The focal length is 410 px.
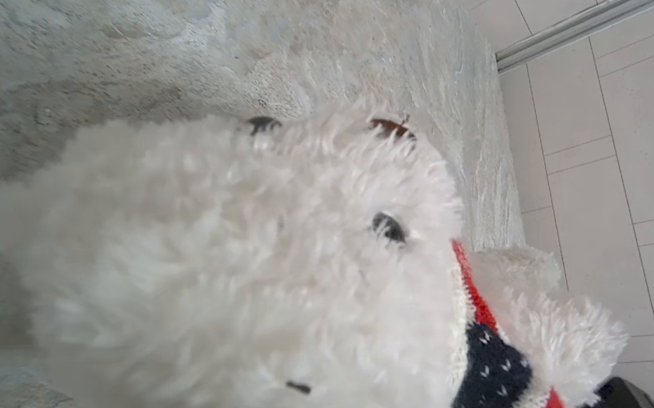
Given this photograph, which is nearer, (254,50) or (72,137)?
(72,137)

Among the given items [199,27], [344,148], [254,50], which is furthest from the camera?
[254,50]

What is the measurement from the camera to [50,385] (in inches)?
6.46

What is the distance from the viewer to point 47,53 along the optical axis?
19.5cm

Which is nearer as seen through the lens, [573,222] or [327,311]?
[327,311]

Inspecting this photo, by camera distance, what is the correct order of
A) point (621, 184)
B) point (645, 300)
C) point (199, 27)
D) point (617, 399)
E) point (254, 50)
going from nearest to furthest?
1. point (617, 399)
2. point (199, 27)
3. point (254, 50)
4. point (645, 300)
5. point (621, 184)

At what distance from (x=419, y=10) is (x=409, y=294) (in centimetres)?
52.8

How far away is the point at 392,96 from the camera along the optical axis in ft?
1.397

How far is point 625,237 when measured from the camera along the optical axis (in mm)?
646

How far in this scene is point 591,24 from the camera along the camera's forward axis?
0.743 metres

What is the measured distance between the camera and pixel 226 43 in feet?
0.887

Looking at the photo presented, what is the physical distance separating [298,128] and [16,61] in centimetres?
14.3

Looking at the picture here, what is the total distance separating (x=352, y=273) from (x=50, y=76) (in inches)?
6.65

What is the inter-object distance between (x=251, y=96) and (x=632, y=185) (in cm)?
69.7

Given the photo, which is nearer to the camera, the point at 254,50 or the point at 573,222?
the point at 254,50

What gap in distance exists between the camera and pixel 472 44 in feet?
2.302

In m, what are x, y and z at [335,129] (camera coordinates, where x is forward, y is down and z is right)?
(0.111, -0.018, 0.003)

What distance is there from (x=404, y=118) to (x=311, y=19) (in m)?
0.140

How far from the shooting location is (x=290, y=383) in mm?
81

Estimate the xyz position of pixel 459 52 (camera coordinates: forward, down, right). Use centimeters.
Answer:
(63.1, -22.0, 20.9)

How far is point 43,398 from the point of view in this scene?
0.532ft

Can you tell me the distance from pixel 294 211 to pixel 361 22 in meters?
0.360

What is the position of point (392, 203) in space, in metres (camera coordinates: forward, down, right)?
(0.107, 0.000, 0.018)
